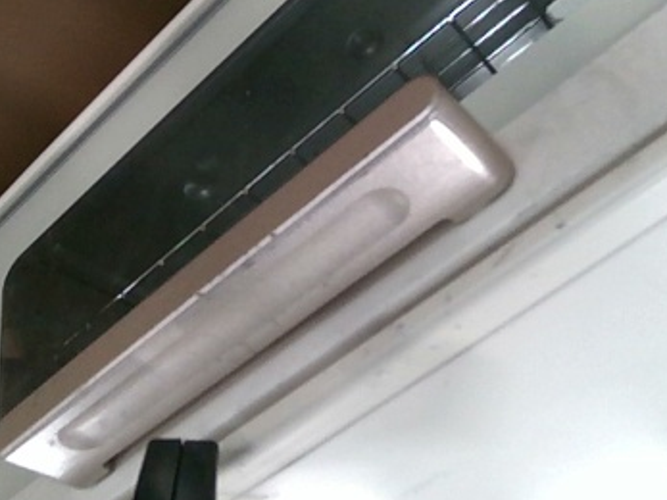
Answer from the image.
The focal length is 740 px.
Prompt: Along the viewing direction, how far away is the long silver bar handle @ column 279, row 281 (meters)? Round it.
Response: It's roughly 0.15 m from the lens.

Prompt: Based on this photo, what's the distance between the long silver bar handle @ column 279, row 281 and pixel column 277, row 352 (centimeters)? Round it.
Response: They're about 2 cm apart.

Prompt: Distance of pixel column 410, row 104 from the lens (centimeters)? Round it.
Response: It's about 14 cm away.

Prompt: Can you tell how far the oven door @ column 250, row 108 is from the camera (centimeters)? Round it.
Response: 27 cm or so.

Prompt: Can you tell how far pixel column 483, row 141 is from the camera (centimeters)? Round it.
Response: Somewhere near 14 cm.

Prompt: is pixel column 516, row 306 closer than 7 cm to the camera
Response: no

